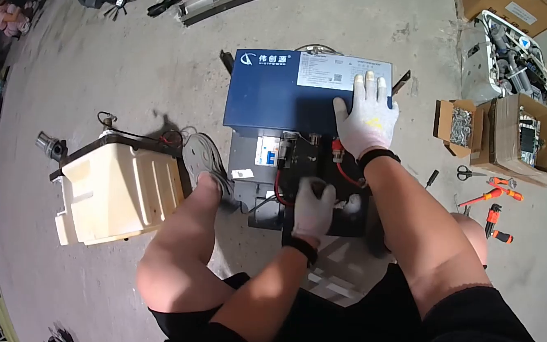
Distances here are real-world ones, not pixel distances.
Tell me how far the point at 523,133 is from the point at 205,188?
1076 mm

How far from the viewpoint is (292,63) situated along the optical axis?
495mm

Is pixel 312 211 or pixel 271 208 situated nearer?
pixel 312 211

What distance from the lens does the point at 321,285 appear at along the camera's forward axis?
30.72 inches

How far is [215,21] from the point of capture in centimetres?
90.9

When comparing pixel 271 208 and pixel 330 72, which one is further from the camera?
pixel 271 208

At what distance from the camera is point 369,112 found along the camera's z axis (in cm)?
44.2

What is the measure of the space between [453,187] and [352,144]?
63.0 cm

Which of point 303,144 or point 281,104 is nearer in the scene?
point 281,104

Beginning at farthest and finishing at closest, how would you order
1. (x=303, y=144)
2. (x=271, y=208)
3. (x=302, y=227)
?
(x=271, y=208), (x=303, y=144), (x=302, y=227)

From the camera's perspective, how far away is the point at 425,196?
0.956 ft

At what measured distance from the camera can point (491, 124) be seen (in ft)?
2.031

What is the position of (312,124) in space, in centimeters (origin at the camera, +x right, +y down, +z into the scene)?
(7.8, -9.6, 50.4)

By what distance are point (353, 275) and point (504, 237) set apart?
693mm

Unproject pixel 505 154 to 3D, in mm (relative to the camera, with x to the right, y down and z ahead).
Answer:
(731, -49, 547)

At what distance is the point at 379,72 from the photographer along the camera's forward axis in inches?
18.47

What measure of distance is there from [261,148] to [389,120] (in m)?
0.322

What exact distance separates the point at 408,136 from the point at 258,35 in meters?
0.691

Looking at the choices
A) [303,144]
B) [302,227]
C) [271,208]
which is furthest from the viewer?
[271,208]

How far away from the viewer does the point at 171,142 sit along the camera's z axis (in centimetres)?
78.2

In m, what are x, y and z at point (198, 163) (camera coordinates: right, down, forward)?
(-0.244, -0.022, 0.792)

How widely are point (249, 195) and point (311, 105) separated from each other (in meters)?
0.344

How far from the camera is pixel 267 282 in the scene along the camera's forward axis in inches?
14.99
